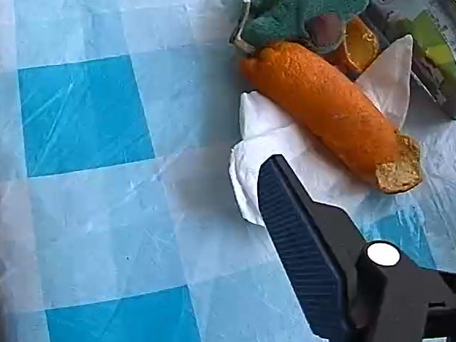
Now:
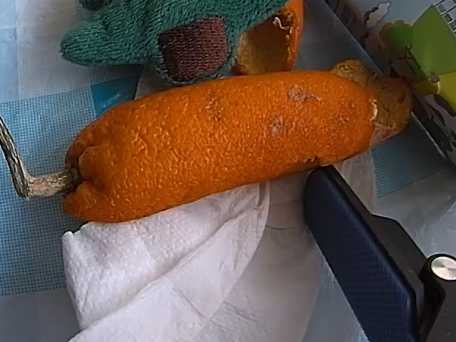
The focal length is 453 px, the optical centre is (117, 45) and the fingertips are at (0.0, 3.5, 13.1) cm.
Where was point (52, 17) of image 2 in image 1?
out of view
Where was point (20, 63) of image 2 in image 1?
[192, 24]
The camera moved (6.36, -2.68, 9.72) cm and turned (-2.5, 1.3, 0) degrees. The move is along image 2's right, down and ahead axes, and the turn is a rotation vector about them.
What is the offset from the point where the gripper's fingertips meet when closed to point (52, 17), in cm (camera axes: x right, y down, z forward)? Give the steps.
Match in image 1: out of view, so can't triangulate
Depth ≈ 14.6 cm
Right of the camera = (x - centre x) · depth / focal length = (52 - 117) · 14.6 / 453 = -2.1 cm
Down from the camera = (y - centre y) · depth / focal length = (17 - 45) · 14.6 / 453 = -0.9 cm
Offset = (right, down, depth) - fingertips = (-2.1, -0.9, 14.6) - (0.0, 3.5, 13.1) = (-2.1, -4.4, 1.5) cm
If I closed now, would that point be between the fingertips? no
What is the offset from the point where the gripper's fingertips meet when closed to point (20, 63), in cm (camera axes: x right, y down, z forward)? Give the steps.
Match in image 1: (192, 24)
Lens distortion: small
Without the rotation = (192, 24) rotated by (2.5, -1.3, 0) degrees = (182, 4)
Parallax in x = 182 - 20 = 162 px
Pixels from centre = 182 - 117 = 65 px
Depth = (focal length · move right - pixels from centre · move ahead) / parallax = (453 · 6.36 - 65 · 9.72) / 162 = (2881.08 - 631.8) / 162 = 2249.28 / 162 = 13.9 cm
Right of the camera = (x - centre x) · depth / focal length = (20 - 117) · 13.9 / 453 = -3.0 cm
Down from the camera = (y - centre y) · depth / focal length = (63 - 45) · 13.9 / 453 = 0.6 cm
Offset = (right, down, depth) - fingertips = (-3.0, 0.6, 13.9) - (0.0, 3.5, 13.1) = (-3.0, -2.9, 0.8) cm
If I closed now, would that point be between the fingertips? no
